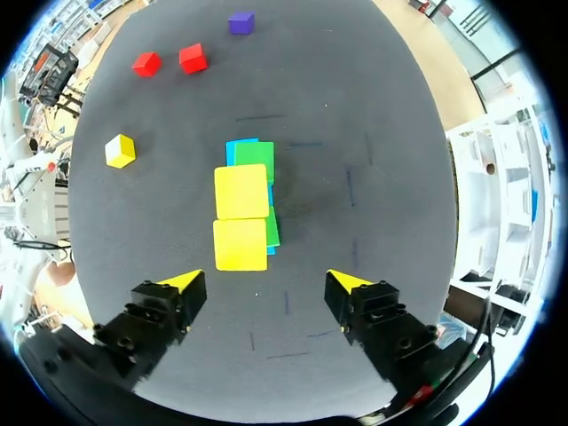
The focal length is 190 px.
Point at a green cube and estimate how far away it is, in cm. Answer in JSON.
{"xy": [259, 153], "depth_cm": 13.3}
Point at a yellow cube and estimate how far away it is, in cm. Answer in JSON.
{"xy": [240, 240], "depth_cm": 10.4}
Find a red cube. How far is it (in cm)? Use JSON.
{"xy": [192, 57], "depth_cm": 16.3}
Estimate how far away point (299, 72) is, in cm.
19.2
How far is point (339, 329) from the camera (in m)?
0.194
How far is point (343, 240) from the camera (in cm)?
19.3
